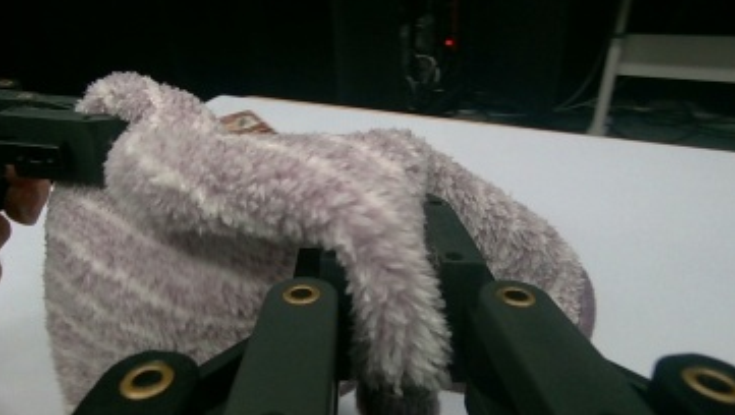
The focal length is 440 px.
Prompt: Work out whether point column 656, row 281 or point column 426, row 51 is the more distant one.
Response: point column 426, row 51

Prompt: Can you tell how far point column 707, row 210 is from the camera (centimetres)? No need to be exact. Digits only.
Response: 35

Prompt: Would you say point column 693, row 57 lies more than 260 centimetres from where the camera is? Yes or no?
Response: no

